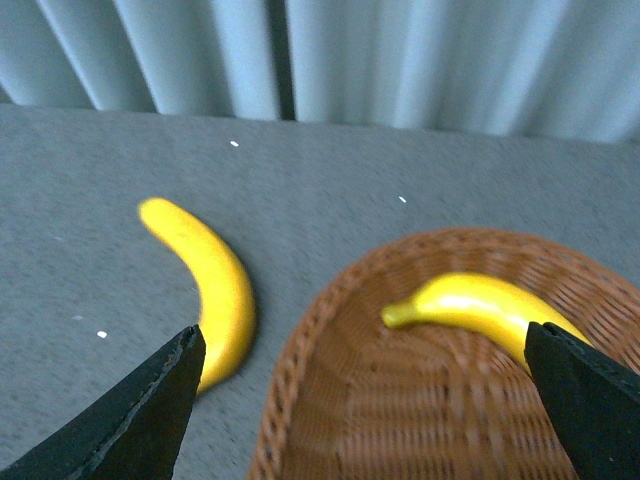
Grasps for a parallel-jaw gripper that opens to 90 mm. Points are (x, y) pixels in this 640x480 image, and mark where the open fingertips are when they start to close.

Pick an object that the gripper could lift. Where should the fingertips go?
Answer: [[182, 288], [249, 258]]

